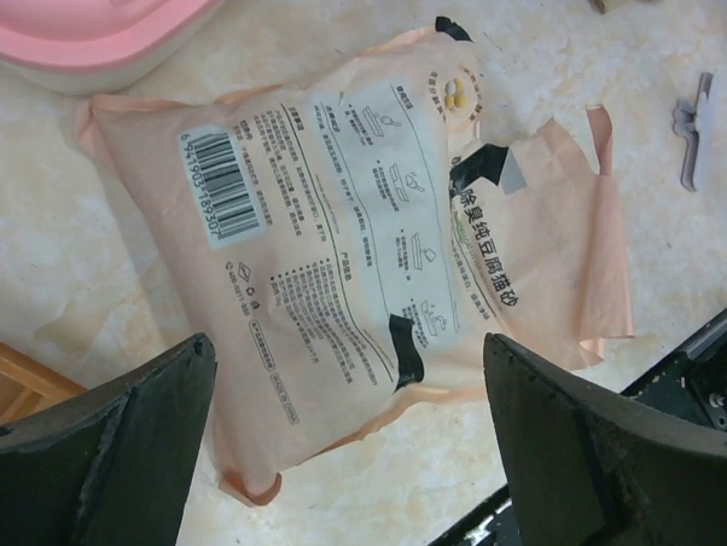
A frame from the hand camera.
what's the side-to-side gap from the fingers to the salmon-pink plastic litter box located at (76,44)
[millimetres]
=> left by 134
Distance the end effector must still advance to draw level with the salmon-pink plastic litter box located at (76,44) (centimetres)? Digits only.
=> 15.3
